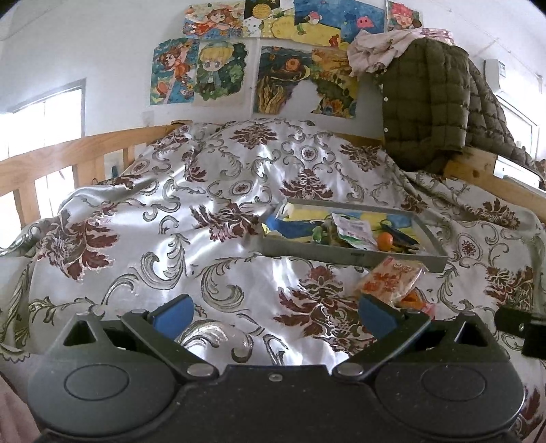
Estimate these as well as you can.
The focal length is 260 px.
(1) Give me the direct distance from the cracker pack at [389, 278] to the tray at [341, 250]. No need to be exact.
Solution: 4 inches
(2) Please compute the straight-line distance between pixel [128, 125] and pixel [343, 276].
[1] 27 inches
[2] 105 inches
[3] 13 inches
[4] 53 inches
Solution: [4] 53 inches
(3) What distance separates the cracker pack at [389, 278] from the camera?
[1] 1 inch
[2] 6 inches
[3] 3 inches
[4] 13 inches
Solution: [4] 13 inches
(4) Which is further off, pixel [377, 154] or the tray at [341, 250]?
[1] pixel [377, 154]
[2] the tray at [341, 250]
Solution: [1] pixel [377, 154]
